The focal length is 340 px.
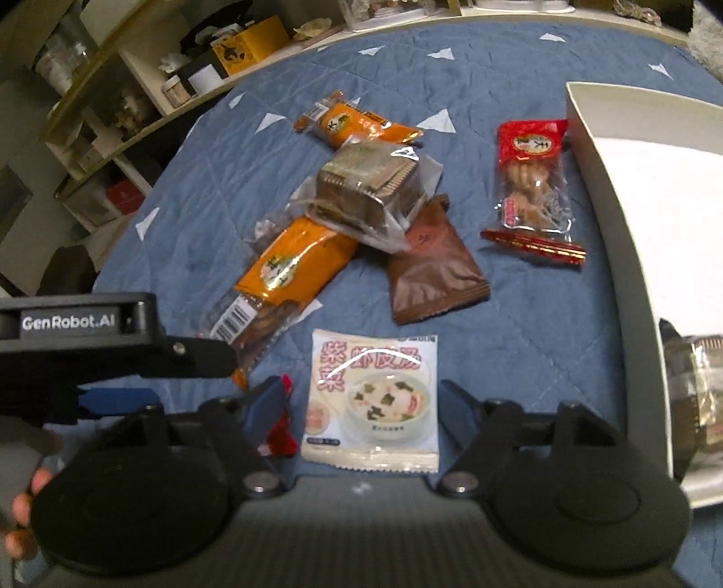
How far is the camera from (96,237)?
1183 millimetres

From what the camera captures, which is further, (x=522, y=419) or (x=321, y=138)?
(x=321, y=138)

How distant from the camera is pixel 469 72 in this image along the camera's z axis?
11.15 inches

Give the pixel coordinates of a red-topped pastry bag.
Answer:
[536, 185]

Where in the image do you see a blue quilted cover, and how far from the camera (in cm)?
(520, 343), 16.0 cm

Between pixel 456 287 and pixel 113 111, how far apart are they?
132.2 centimetres

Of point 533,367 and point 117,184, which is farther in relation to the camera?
point 117,184

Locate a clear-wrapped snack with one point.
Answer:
[696,389]

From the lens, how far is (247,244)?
0.221 meters

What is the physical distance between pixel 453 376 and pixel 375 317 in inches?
2.24

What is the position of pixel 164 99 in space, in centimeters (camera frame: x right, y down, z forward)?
(-49.7, -52.6, 62.3)

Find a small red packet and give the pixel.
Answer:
(283, 430)

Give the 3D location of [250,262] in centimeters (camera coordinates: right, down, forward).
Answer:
(-7.4, -3.0, 21.6)

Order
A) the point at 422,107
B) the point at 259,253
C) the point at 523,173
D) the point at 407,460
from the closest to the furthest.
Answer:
the point at 407,460 → the point at 523,173 → the point at 259,253 → the point at 422,107

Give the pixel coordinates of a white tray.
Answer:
(633, 253)

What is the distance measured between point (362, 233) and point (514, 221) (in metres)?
0.091

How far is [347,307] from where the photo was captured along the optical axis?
0.203 m

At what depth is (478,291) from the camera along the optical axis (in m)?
0.176

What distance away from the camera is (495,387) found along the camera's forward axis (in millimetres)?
153

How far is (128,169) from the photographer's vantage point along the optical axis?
33.79 inches

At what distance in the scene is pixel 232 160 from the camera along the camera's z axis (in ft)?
1.075

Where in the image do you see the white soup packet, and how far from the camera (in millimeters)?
(373, 398), 157 millimeters

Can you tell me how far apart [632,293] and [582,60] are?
336mm
